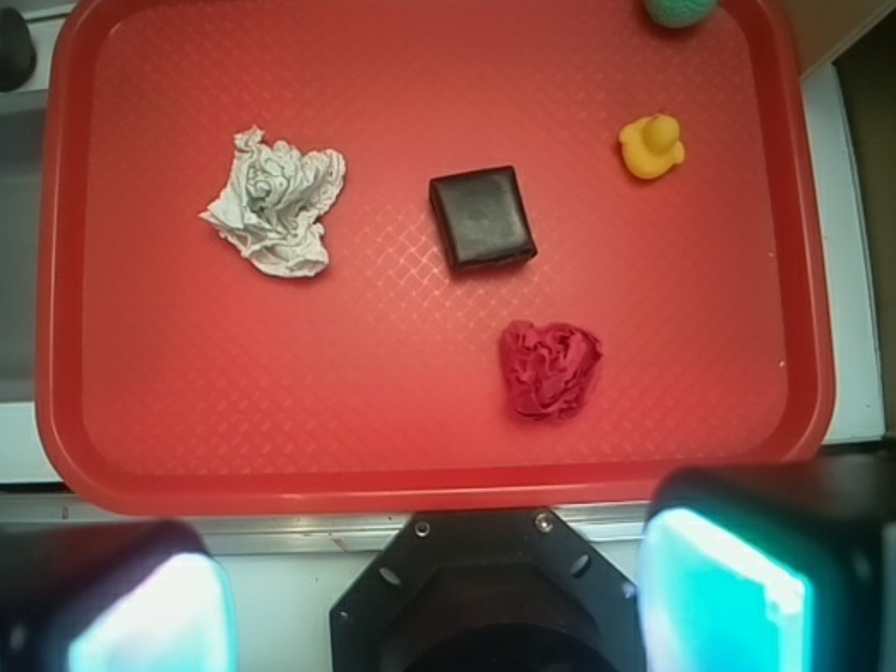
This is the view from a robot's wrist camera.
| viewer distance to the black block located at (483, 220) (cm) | 26.7 |
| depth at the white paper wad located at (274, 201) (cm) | 26.4 |
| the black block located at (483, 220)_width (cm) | 4.1 |
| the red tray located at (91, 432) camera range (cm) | 27.0 |
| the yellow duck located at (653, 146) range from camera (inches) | 10.8 |
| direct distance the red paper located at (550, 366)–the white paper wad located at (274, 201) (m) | 0.151 |
